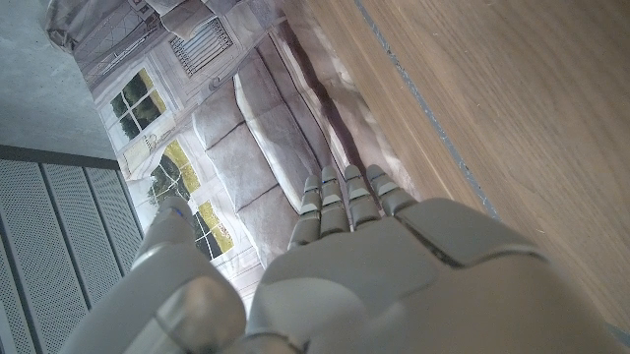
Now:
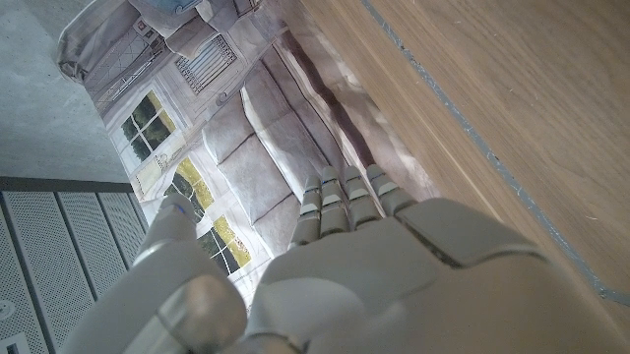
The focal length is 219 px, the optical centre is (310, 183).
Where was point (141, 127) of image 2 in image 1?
[131, 105]
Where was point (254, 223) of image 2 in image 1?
[238, 211]
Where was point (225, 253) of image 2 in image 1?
[209, 238]
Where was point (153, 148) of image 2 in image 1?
[142, 128]
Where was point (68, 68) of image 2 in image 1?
[57, 36]
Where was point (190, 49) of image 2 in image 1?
[186, 30]
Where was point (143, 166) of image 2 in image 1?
[131, 145]
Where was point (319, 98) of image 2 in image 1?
[311, 92]
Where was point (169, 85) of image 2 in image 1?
[162, 64]
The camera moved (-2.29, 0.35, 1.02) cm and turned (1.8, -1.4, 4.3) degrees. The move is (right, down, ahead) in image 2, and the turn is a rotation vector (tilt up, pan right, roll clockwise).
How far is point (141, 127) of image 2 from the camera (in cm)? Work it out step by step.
In image 1: (131, 105)
Lens distortion: small, but non-square pixels can throw off triangulation
Depth by eye ≈ 78.0 cm
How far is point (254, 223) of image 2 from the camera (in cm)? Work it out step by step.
In image 1: (238, 211)
Lens distortion: small
Corrected for the turn = (238, 211) rotated by (-1.8, 1.4, -4.3) degrees = (246, 223)
Disparity in x = 246 - 254 = -8 px, too small to triangulate
Depth by eye ≈ 59.4 cm
